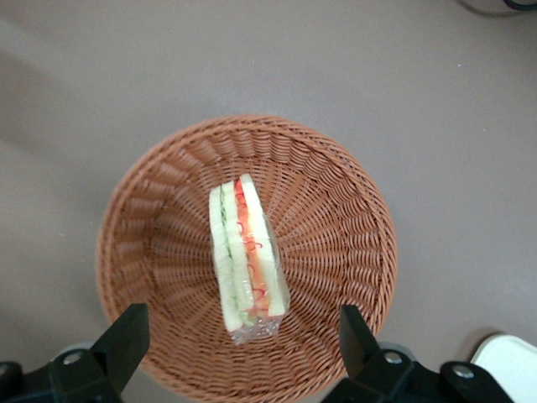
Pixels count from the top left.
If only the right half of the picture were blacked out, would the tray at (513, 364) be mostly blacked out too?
yes
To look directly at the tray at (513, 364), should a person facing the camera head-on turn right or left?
left
